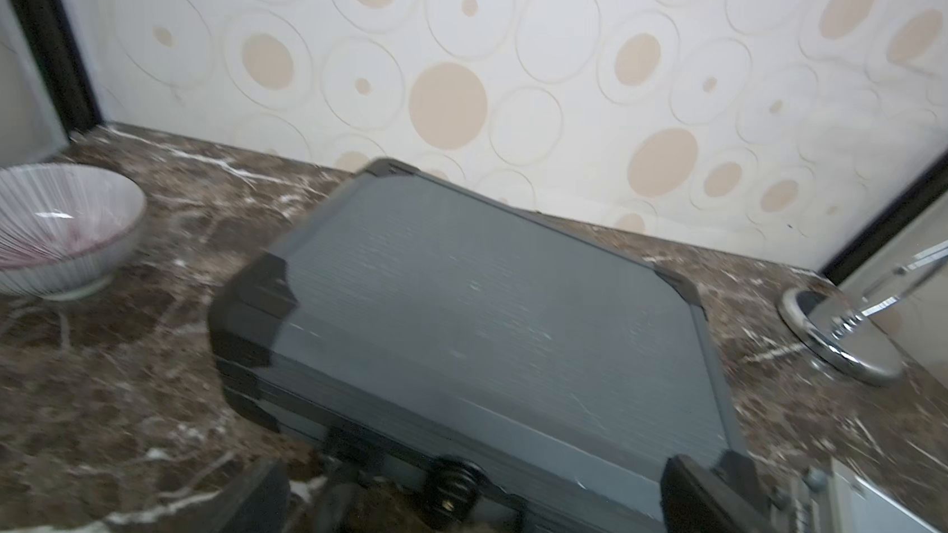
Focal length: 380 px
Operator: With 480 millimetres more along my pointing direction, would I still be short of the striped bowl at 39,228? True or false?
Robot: false
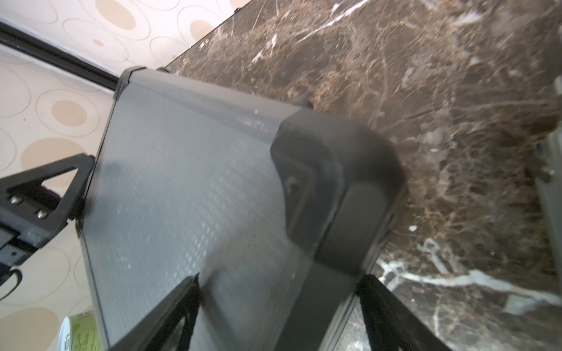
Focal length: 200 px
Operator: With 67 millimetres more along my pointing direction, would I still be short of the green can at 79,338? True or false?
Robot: true
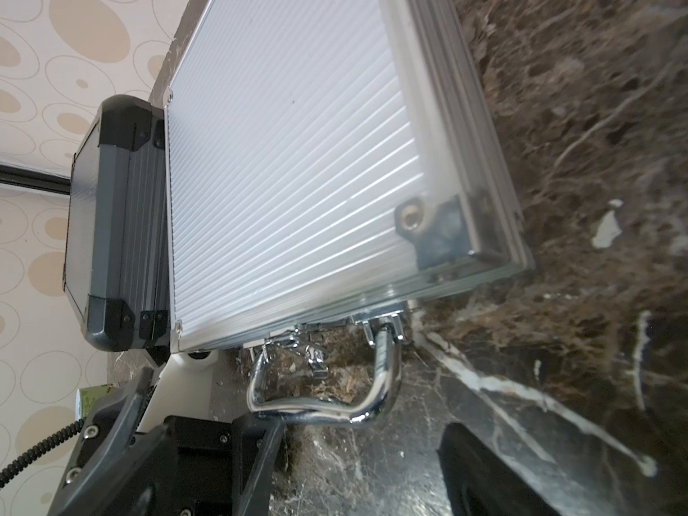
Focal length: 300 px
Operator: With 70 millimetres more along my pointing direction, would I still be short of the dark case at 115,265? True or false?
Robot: true
